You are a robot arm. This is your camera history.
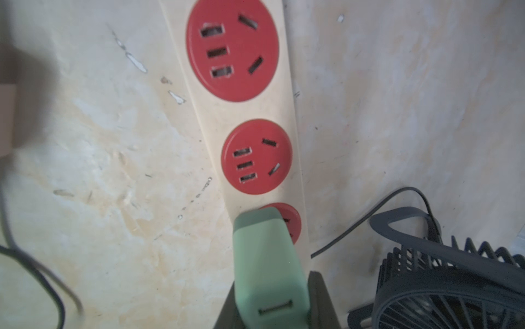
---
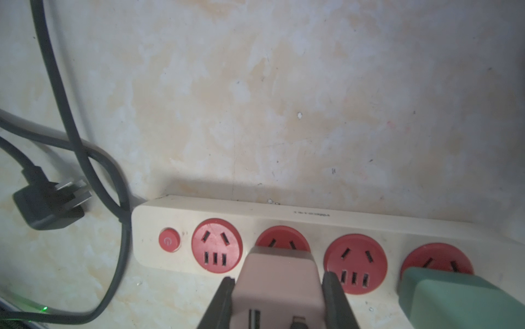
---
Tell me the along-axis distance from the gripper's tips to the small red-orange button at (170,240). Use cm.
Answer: 2.3 cm.
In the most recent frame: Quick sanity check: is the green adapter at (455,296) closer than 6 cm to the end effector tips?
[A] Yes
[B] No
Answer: B
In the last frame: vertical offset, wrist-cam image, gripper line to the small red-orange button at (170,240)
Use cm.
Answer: Up by 0.2 cm.
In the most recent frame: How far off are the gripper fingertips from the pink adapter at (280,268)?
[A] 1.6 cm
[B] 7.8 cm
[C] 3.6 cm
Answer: A
